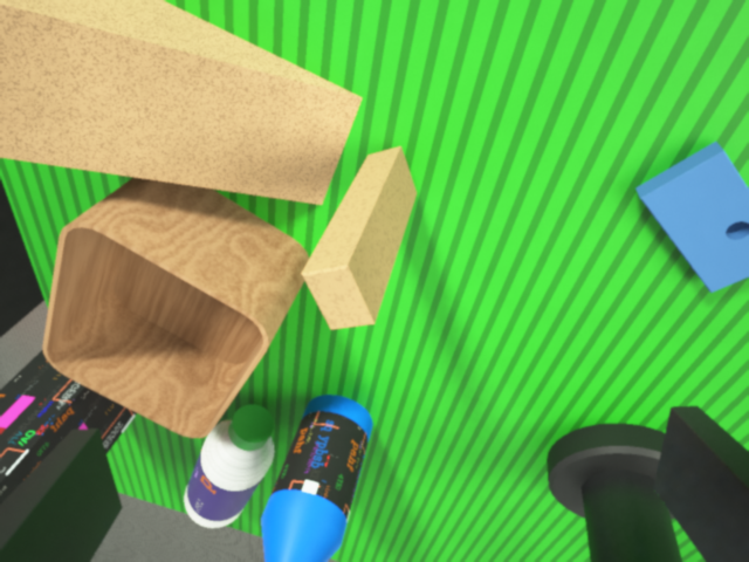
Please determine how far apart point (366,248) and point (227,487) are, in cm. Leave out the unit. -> 27.5
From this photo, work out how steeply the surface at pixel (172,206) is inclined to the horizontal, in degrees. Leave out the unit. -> 90
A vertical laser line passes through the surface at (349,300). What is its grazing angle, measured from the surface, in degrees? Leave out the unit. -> 90
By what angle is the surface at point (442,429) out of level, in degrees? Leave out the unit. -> 0
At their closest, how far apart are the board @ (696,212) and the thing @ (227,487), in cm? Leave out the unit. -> 27.6
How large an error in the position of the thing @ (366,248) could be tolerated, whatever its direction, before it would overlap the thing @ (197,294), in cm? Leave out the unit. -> 6.0
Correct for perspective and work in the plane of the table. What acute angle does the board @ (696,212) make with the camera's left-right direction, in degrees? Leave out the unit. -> 45
